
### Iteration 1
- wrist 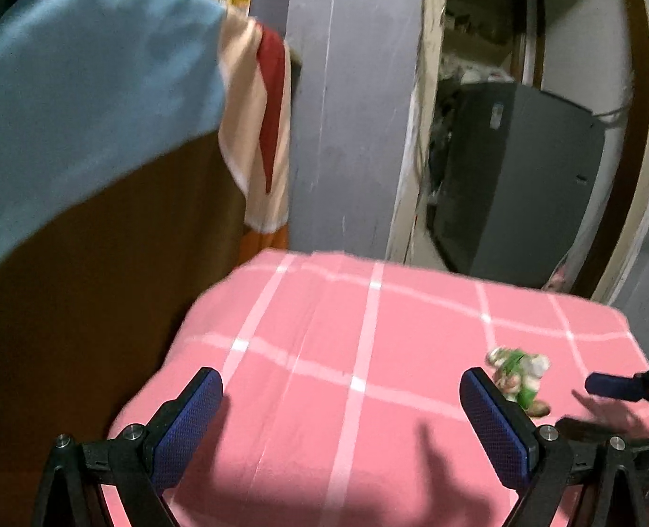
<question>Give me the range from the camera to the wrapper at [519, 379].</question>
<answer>~5.7 inches</answer>
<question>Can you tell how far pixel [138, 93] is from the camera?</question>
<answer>~4.4 inches</answer>
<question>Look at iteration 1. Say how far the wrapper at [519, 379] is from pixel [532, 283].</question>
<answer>~44.4 inches</answer>

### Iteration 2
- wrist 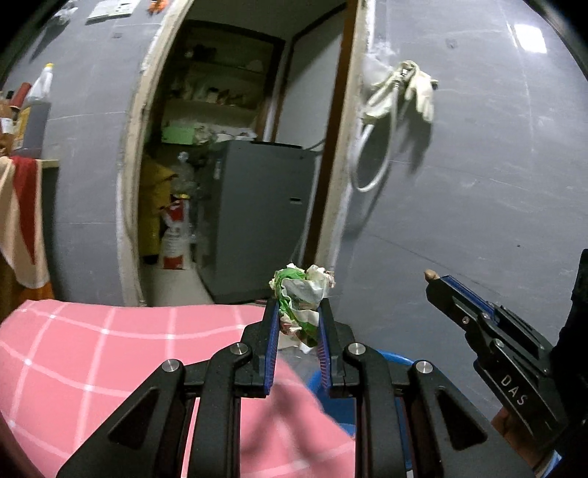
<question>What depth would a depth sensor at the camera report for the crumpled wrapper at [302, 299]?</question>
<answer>~4.4 inches</answer>
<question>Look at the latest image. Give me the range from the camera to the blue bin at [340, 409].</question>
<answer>~17.3 inches</answer>
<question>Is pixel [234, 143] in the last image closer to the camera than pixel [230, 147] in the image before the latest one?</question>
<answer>Nope</answer>
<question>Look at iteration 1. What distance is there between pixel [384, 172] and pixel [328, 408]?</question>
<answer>~18.7 inches</answer>
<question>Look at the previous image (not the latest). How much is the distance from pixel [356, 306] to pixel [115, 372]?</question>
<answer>~6.7 inches</answer>
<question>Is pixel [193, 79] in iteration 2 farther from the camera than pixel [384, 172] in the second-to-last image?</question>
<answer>Yep</answer>
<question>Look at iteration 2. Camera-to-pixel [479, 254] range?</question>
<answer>~18.8 inches</answer>
